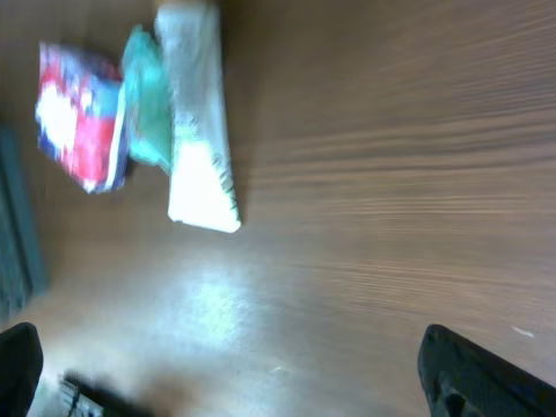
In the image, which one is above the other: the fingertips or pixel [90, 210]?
In the image, pixel [90, 210] is above the fingertips.
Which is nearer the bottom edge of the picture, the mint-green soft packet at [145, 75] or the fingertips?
The fingertips are nearer the bottom of the picture than the mint-green soft packet at [145, 75].
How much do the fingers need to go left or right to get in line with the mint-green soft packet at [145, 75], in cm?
7.2cm to the left or so.
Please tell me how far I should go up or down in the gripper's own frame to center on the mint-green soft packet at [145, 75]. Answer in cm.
Move 4.0cm up.
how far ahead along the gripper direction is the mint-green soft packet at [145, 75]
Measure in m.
Estimated 0.273m.
